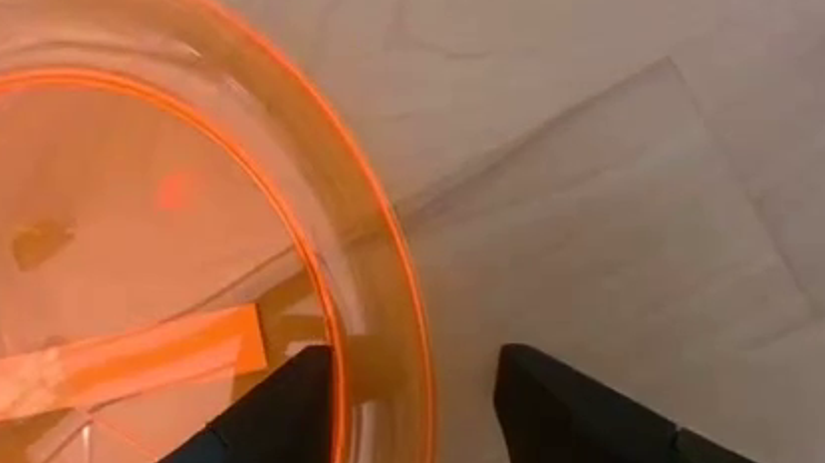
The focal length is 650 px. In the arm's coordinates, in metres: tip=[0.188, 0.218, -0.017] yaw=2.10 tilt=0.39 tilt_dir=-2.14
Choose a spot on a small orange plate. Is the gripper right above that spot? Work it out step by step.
Small orange plate: at (52, 304)
Spot straight below the gripper: (416, 378)
Error right in the image ≈ -0.073 m
Error up in the image ≈ 0.012 m
Image right, in the arm's axes = (cos(yaw), sin(yaw)) = (cos(2.10), sin(2.10)) = (-0.505, 0.863)
Image up, in the arm's axes = (-sin(yaw), cos(yaw)) = (-0.863, -0.505)
Move = error right × image right + error up × image up = -0.073 × (-0.505, 0.863) + 0.012 × (-0.863, -0.505) = (0.027, -0.069) m
Goal = tip + move = (0.188, 0.218) + (0.027, -0.069) = (0.215, 0.149) m
Distance to move = √(0.027² + (-0.069)²) = 0.074 m
Lined up (within 0.02 m)? 0.074 ≥ 0.02, so no
